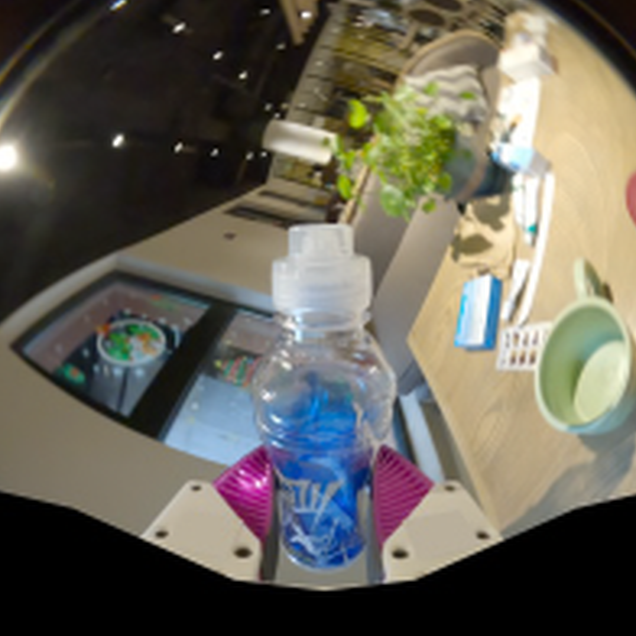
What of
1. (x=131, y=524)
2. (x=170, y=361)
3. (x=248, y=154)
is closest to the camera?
(x=131, y=524)

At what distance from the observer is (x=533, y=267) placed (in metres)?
0.29

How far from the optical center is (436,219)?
1010 millimetres

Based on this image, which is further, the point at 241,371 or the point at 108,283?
the point at 108,283

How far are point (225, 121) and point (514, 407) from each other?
486.4cm

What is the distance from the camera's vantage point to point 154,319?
55.87 inches

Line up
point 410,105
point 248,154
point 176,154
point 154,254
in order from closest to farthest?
point 410,105, point 154,254, point 176,154, point 248,154

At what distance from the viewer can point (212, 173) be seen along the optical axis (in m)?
3.82

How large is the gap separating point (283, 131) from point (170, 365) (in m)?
4.94

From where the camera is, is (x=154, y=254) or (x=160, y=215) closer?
(x=154, y=254)

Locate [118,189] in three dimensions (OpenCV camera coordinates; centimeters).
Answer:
(-209.6, -137.5, 216.0)

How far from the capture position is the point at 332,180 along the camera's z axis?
4.03 m

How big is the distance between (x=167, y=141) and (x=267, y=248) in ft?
6.57

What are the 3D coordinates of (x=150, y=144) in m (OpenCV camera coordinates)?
(-1.912, -2.008, 2.313)

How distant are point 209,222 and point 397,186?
3.15 meters

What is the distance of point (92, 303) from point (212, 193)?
11.488ft

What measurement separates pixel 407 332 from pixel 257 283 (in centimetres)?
121.1

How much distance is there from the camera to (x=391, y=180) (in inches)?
16.19

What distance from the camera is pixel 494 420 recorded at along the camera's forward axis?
294 millimetres

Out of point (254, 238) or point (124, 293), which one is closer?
point (124, 293)

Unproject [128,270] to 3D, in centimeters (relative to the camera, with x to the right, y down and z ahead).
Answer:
(-143.9, -37.5, 177.2)

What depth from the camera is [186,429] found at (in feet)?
3.00

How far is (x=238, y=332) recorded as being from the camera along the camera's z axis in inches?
63.01
